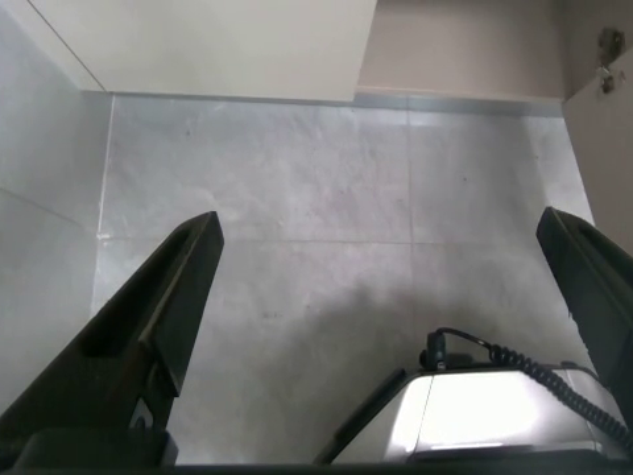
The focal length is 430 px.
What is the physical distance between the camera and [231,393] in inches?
28.83

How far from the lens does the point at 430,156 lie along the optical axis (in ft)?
2.725

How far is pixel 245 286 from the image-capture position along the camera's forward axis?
76.7cm

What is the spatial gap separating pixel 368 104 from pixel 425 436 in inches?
23.70

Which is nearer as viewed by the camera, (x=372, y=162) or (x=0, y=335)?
(x=0, y=335)

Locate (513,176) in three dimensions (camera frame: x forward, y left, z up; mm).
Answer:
(827, -390, 122)

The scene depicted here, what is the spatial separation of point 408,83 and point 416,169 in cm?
17.8

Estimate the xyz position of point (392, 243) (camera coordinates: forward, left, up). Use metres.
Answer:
(0.792, -0.140, -0.011)

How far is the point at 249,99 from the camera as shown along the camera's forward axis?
0.830 m

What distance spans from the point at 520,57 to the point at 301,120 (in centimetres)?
40.9

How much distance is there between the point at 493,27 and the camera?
74.1 cm

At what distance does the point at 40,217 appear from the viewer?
24.30 inches

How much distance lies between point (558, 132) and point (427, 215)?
1.119ft

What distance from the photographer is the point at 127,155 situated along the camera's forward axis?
79.9 cm

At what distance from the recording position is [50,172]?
0.640m

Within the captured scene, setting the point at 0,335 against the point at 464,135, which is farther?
the point at 464,135

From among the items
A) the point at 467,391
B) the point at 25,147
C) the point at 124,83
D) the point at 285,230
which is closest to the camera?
the point at 467,391

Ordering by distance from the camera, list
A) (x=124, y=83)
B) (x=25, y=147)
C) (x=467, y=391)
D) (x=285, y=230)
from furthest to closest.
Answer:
(x=285, y=230)
(x=124, y=83)
(x=25, y=147)
(x=467, y=391)

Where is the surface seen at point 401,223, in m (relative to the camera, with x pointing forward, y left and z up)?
(0.800, -0.159, 0.026)

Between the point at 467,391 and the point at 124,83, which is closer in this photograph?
the point at 467,391

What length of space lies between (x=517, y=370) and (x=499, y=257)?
0.328 meters

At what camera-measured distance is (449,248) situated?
2.607 feet

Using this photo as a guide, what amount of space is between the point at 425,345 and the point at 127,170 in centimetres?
61.5
